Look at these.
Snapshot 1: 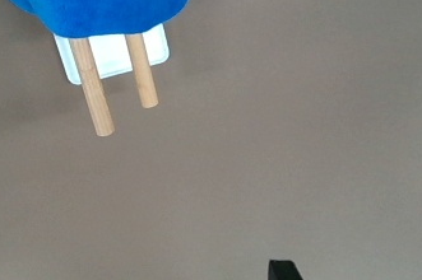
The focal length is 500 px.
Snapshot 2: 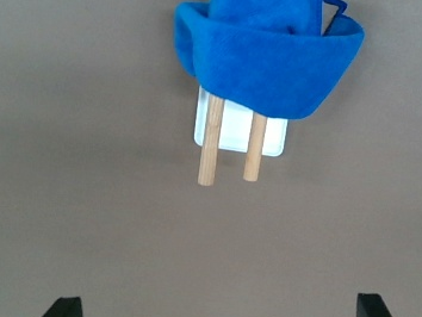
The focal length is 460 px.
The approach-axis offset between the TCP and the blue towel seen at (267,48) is 24.3 cm.
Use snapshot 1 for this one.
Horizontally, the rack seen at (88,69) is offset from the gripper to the left.
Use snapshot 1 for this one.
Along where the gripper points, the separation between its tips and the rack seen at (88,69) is 21.2 cm.
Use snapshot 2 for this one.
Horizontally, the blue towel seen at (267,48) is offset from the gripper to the right.
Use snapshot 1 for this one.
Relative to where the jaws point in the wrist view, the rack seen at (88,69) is 5.5 cm up.
